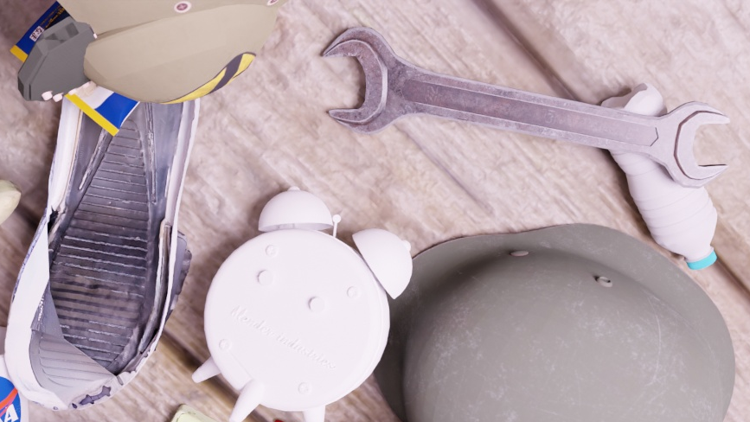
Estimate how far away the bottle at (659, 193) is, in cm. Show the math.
Opposite edges: (620, 96), (704, 268)
Real size ≈ 13.4 cm
Apparent size = √((704 − 620)² + (268 − 96)²) = 191 px
Focal length ≈ 790 px
Distance from the camera = focal length × real size / apparent size = 790 × 13.4 / 191 = 55.4 cm
